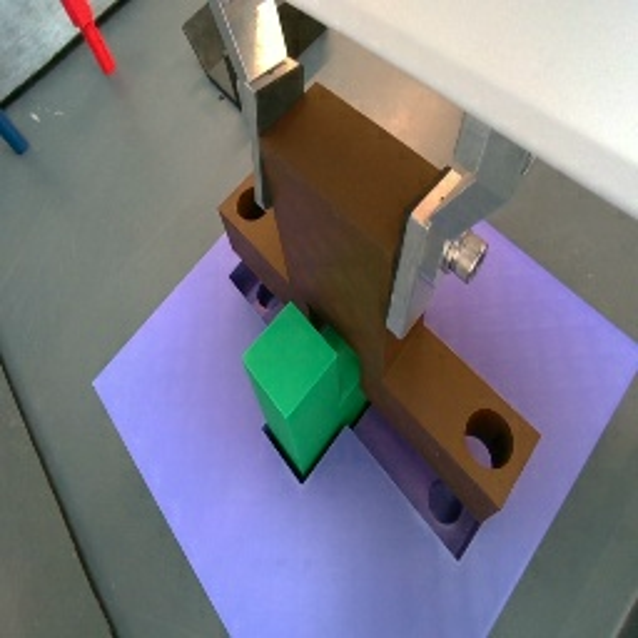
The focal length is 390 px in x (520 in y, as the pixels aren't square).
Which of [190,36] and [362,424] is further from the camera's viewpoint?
[190,36]

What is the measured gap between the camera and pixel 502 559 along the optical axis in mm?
185

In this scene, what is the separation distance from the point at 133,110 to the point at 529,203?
0.391 meters

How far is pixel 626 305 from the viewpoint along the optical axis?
270 mm

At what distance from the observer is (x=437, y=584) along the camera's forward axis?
18.5 centimetres

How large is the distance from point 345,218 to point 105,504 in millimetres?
249

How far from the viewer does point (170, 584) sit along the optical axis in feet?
0.831

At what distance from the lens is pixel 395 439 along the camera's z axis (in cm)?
23.1

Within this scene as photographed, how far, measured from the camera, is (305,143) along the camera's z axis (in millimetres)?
142

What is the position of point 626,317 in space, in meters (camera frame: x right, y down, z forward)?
(0.218, -0.002, 0.267)

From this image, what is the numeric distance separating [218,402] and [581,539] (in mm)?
224

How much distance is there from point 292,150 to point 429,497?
0.545 feet

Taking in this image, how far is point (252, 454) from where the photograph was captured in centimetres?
21.9

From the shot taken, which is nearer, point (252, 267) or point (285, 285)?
point (285, 285)

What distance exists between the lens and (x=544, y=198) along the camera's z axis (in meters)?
0.307

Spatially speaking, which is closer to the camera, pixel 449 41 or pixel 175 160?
pixel 449 41

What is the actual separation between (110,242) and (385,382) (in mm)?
289

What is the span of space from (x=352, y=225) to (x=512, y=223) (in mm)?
231

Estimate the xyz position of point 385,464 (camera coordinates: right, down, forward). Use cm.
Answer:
(4.3, 6.3, 22.8)

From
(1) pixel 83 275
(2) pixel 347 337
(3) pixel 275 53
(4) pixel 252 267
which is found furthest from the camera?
(1) pixel 83 275

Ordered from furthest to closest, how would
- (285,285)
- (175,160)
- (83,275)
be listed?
(175,160), (83,275), (285,285)

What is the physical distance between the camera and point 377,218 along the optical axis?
0.126 m

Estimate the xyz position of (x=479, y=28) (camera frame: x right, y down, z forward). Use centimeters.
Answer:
(2.7, -3.6, 6.3)
